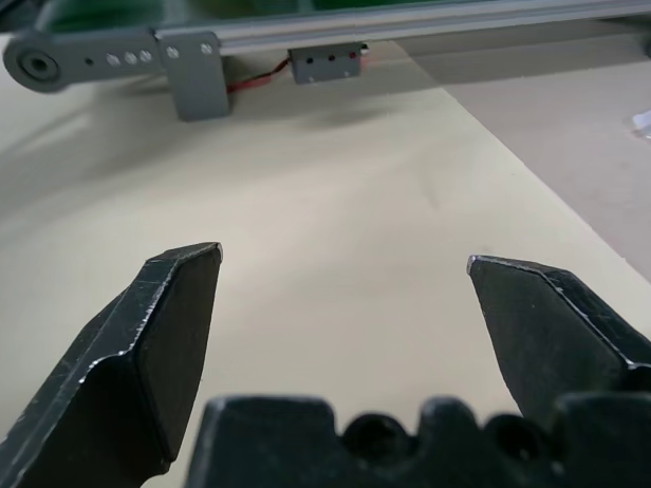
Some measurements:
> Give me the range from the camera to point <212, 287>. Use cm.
9.7 centimeters
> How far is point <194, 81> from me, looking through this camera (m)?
0.292 meters
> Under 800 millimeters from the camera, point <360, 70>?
yes
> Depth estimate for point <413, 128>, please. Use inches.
12.7 inches
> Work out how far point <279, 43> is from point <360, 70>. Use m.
0.096 meters
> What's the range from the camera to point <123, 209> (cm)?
26.2 centimeters
